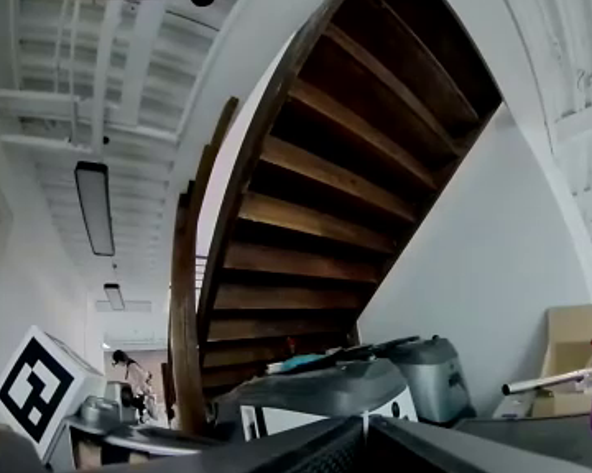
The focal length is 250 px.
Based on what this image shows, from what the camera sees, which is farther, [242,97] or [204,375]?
[204,375]

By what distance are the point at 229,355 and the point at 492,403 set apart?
182.2 centimetres

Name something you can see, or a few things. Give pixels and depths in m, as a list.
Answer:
- wooden staircase [329,191]: 1.321 m

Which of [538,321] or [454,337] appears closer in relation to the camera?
[538,321]

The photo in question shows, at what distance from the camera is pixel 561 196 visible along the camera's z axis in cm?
106.5

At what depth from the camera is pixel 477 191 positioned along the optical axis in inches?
53.74

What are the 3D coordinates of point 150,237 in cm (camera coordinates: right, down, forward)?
(-156.2, -4.1, 267.4)

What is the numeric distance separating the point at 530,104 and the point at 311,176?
1475 mm

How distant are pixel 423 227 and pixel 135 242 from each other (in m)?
2.873

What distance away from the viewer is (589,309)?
664mm

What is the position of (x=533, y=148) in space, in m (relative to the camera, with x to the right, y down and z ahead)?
(1.427, -0.667, 1.135)

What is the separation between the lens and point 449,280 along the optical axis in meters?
1.411

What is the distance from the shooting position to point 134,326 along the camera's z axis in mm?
4318

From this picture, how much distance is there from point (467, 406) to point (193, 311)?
1745 millimetres

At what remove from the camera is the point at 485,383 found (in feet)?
3.454

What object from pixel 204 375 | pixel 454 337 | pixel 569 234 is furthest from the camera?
pixel 204 375

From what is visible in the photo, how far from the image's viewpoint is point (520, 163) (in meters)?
1.183

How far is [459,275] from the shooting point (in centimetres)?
136.3
